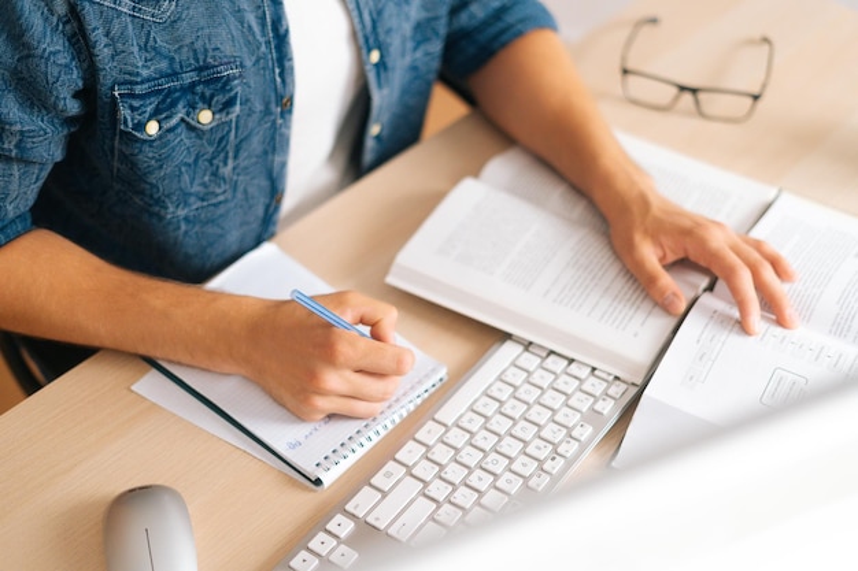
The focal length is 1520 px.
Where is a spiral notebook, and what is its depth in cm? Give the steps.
Location: (262, 411)
Opposite edges: (150, 362), (383, 433)
Size in the image = √((383 − 150)² + (433 − 362)²) = 244 px
Real size ≈ 16.1 cm
Distance from the camera = focal length × real size / size in the image = 1520 × 16.1 / 244 = 100.3 cm
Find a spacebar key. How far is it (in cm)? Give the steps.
Location: (479, 381)
Opposite edges: (439, 421), (517, 341)
Size in the image = √((517 − 439)² + (421 − 341)²) = 112 px
Real size ≈ 7.5 cm
Distance from the camera = focal length × real size / size in the image = 1520 × 7.5 / 112 = 101.8 cm
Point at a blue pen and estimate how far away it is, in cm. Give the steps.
Location: (324, 312)
Opposite edges: (292, 292), (369, 337)
Size in the image = √((369 − 292)² + (337 − 292)²) = 89 px
Real size ≈ 5.8 cm
Distance from the camera = focal length × real size / size in the image = 1520 × 5.8 / 89 = 99.1 cm
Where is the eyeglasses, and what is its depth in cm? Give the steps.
Location: (701, 95)
Opposite edges: (621, 71), (758, 100)
Size in the image = √((758 − 621)² + (100 − 71)²) = 140 px
Real size ≈ 12.0 cm
Distance from the camera = focal length × real size / size in the image = 1520 × 12.0 / 140 = 130.3 cm
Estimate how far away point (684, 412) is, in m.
0.971
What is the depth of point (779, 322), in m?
1.031
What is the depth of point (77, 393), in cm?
102.0
